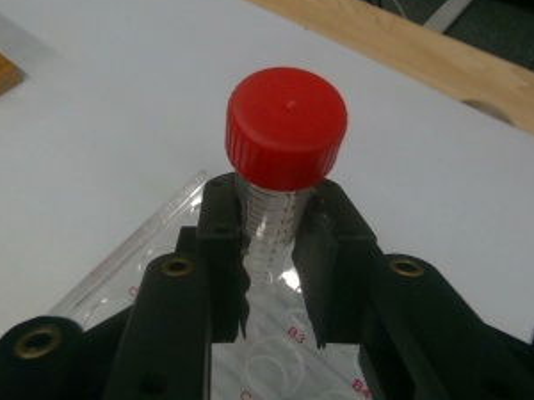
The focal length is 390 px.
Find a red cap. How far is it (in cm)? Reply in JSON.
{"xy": [287, 111], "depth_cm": 5.9}
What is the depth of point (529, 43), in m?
1.290
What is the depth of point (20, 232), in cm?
21.8
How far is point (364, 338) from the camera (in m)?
0.077
